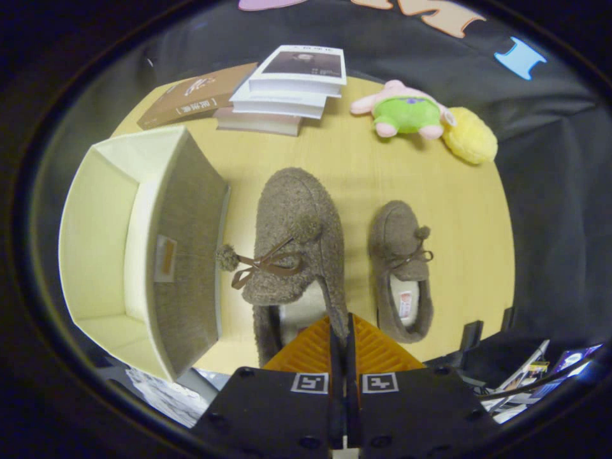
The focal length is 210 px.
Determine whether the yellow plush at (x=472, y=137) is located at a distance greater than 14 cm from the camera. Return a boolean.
true
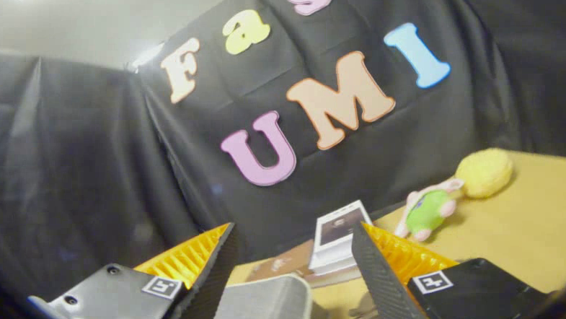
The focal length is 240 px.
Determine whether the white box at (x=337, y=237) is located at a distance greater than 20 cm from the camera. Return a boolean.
true
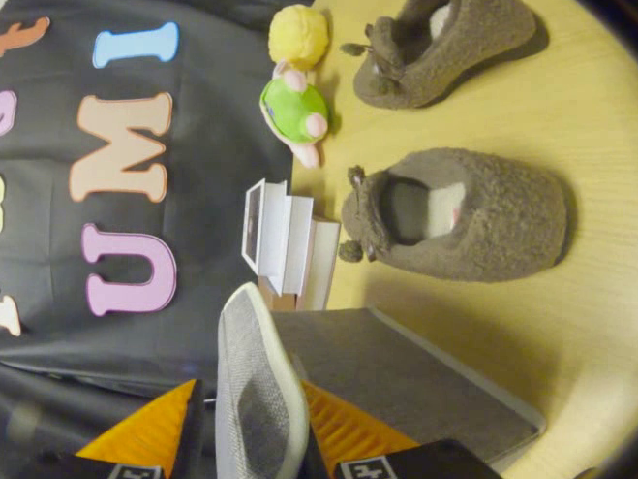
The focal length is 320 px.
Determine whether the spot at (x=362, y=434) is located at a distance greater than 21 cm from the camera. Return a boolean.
false
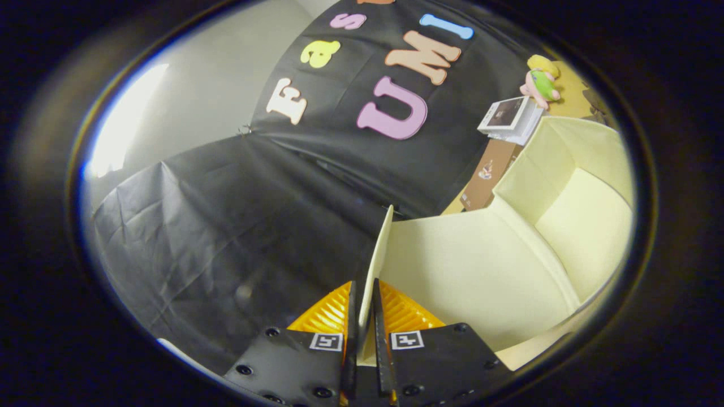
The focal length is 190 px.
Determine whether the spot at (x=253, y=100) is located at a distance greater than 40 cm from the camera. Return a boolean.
true
